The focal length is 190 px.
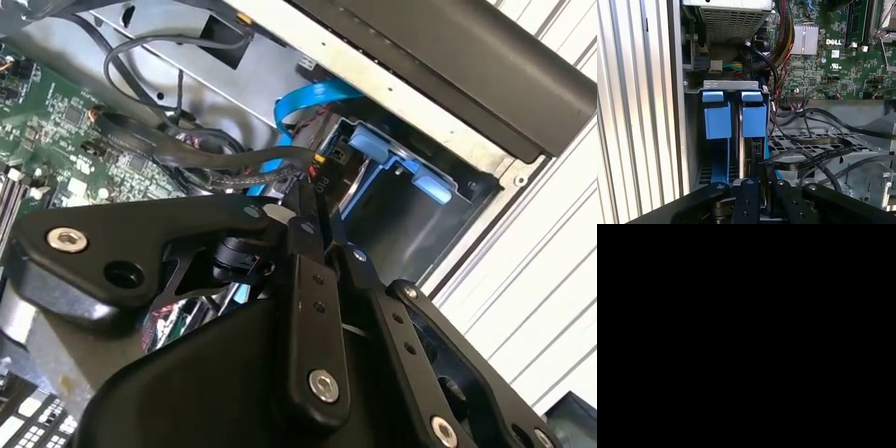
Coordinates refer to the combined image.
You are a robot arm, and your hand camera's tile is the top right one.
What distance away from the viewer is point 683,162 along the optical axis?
5.78 inches

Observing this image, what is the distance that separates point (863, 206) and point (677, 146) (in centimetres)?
12.4

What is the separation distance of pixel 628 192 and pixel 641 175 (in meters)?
0.039

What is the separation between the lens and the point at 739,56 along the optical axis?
255 millimetres

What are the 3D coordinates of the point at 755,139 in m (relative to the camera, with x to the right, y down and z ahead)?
(0.008, 0.022, 0.165)

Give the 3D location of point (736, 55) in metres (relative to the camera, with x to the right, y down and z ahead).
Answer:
(-0.015, -0.085, 0.267)

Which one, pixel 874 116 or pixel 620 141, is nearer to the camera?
pixel 620 141

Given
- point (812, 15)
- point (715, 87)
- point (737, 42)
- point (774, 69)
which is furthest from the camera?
point (812, 15)

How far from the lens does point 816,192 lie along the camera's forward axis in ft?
0.300

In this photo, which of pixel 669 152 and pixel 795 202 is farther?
pixel 669 152

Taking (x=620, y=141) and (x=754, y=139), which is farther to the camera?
(x=620, y=141)

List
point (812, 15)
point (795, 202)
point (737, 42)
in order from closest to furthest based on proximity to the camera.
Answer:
point (795, 202) → point (737, 42) → point (812, 15)

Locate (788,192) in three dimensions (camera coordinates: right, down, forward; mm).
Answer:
(21, 39, 93)

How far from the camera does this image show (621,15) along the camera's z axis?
261mm

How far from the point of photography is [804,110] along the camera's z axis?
0.303 m

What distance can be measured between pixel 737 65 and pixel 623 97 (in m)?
0.192

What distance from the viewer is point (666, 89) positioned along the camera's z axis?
29.2 cm

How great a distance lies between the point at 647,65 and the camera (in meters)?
0.280

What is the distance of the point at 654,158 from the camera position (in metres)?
0.308

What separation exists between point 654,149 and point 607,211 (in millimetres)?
138

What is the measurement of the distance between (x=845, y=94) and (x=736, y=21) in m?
0.243

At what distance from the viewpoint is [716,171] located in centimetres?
23.6

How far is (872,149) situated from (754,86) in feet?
0.697
